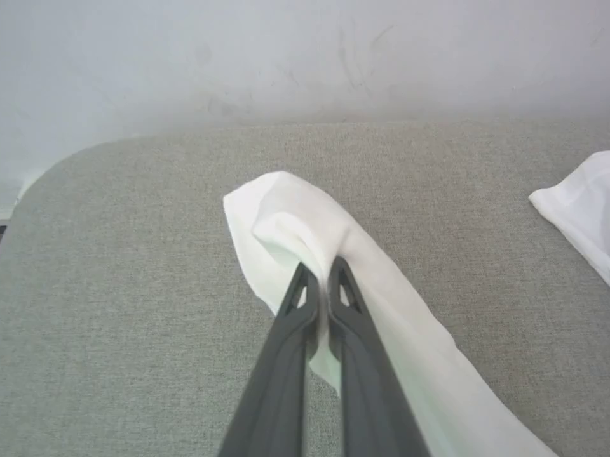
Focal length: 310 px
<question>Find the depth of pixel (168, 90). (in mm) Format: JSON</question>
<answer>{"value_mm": 403}</answer>
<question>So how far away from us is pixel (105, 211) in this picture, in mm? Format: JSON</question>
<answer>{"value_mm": 255}</answer>
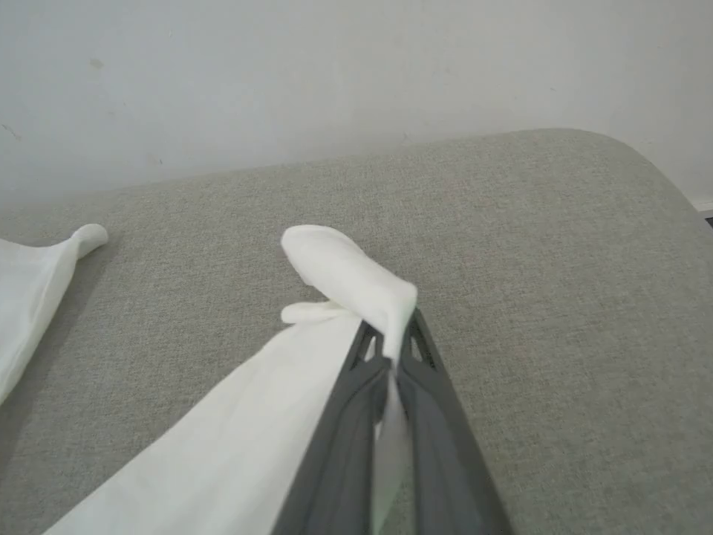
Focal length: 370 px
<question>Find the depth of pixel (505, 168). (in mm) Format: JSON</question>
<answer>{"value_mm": 269}</answer>
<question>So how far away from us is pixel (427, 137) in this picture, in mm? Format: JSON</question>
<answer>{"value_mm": 434}</answer>
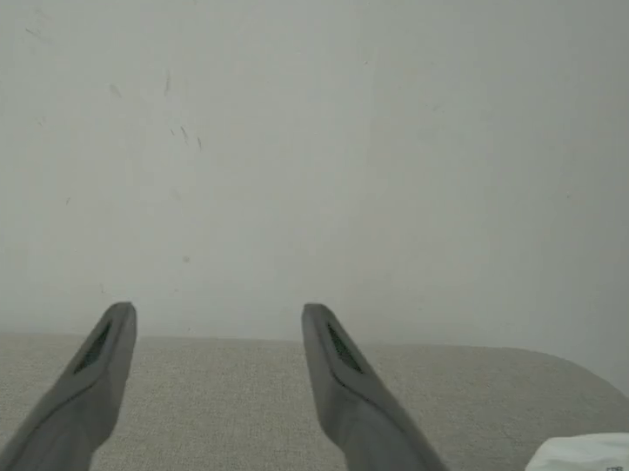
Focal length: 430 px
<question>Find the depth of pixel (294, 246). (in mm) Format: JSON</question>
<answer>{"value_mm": 584}</answer>
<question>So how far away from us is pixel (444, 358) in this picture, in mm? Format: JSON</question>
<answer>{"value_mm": 443}</answer>
